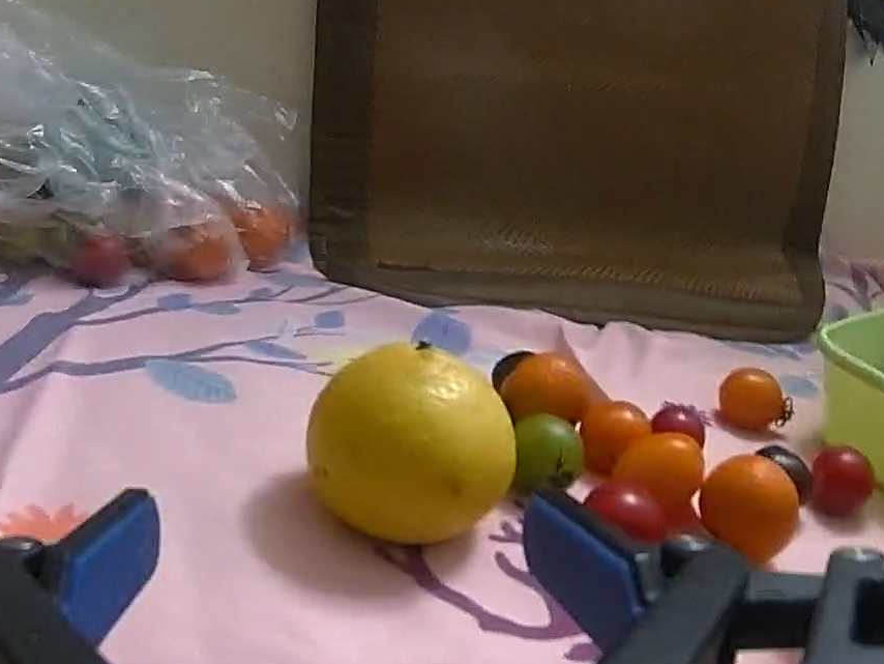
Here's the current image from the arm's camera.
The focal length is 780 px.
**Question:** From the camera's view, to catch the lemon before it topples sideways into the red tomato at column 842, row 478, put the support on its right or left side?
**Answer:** right

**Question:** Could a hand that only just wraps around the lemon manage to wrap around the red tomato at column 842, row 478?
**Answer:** yes

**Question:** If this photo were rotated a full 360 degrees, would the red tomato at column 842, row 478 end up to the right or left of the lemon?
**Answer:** right

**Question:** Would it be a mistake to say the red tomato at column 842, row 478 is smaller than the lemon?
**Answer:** no

